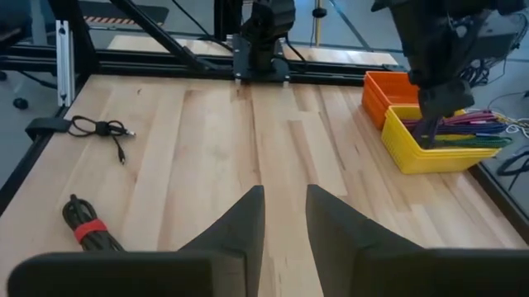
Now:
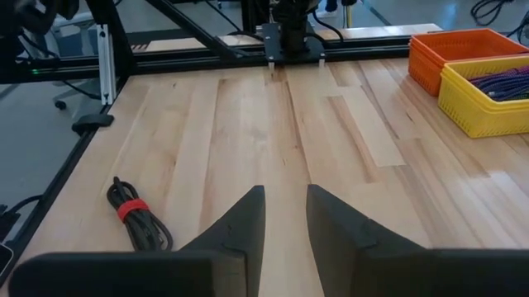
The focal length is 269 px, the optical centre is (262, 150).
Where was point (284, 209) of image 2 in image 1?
hidden
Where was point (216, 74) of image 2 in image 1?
[183, 84]
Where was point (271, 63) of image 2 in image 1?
[238, 80]
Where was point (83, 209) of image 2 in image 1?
[36, 225]
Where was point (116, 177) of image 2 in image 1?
[73, 195]
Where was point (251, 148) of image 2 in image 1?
[212, 169]
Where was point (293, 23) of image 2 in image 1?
[261, 44]
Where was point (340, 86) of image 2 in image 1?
[301, 110]
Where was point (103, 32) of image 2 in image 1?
[63, 29]
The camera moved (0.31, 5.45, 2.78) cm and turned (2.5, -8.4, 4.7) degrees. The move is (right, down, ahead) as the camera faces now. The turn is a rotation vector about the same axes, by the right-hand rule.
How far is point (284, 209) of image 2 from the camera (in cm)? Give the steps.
Same point in image 1: hidden, so can't triangulate
Depth by eye ≈ 32.1 cm
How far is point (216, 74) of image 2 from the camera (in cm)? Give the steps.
Same point in image 1: (183, 84)
Lens distortion: small
Corrected for the turn = (183, 84) rotated by (-2.5, 8.4, -4.7) degrees = (220, 103)
Disparity in y = 103 - 74 = 29 px
Pixels from centre = 103 - 150 = -47 px
Depth = (focal length · move down - pixels from centre · move ahead) / disparity = (269 · 5.45 - (-47) · 2.78) / 29 = (1466.05 - (-130.66)) / 29 = 1596.71 / 29 = 55.1 cm
